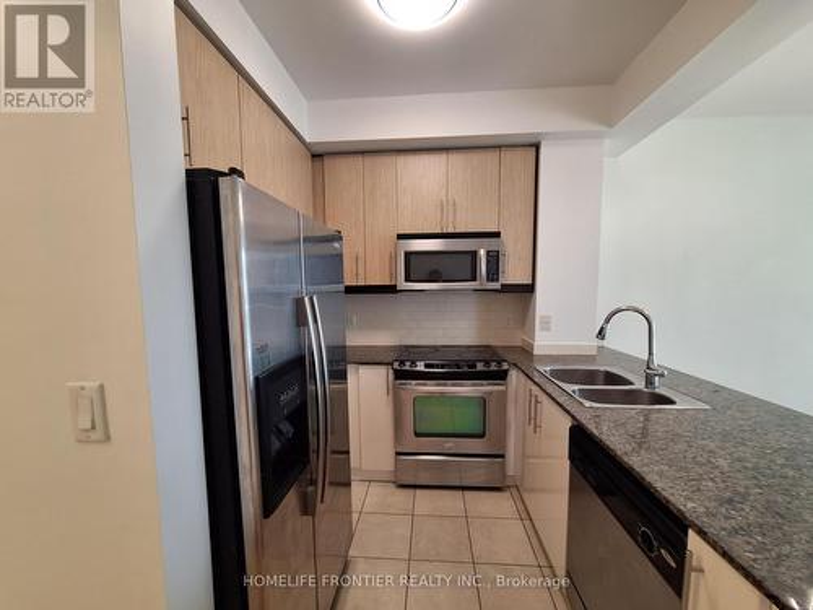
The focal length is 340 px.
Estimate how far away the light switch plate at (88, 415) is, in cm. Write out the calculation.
Edges: (85, 382), (92, 442)
True size ≈ 12.9 cm
Size in the image = √((92 - 85)² + (442 - 382)²) = 60 px
Depth = focal length × true size / size in the image = 340 × 12.9 / 60 = 73.1 cm
